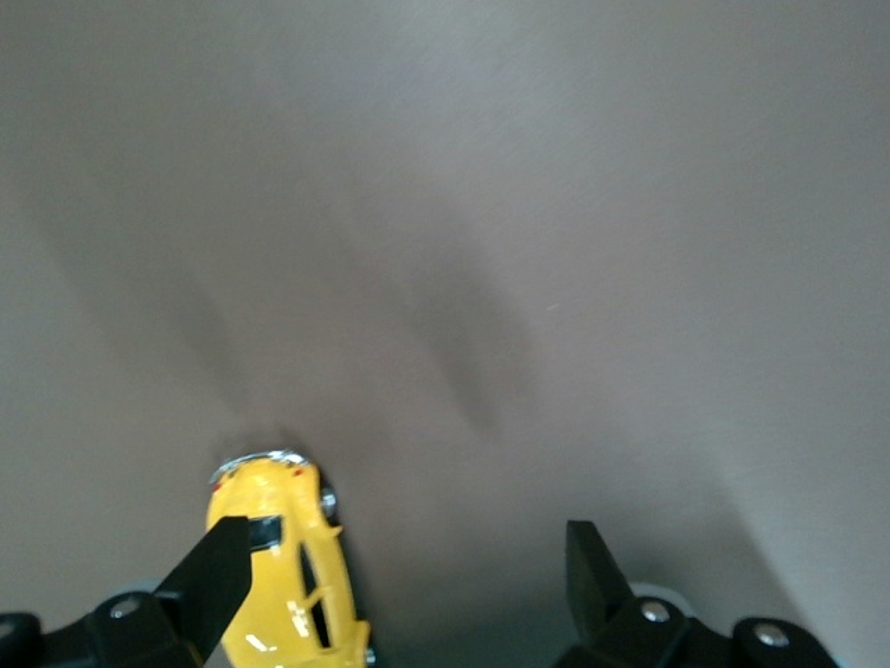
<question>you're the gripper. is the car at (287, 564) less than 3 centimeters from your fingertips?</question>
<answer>nope</answer>
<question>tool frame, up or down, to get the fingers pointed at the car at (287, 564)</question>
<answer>down</answer>
